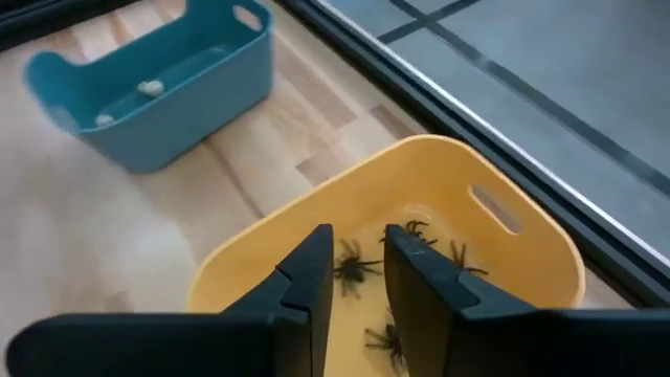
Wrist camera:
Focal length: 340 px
Q: Hey, quick one: is the small black spider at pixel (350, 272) or the blue tray at pixel (205, 53) closer to the gripper's fingertips?
A: The small black spider.
Q: If the robot moves its gripper to the left, does the gripper head away from the black spider decoration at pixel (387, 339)? Reply YES or NO.
A: YES.
Q: Does moving the blue tray at pixel (205, 53) to where the black spider decoration is mean moving it farther from the camera or closer to the camera?
A: Closer.
Q: can you tell me if the black spider decoration is down or up from the blue tray at pixel (205, 53) in the picture?
A: Down.
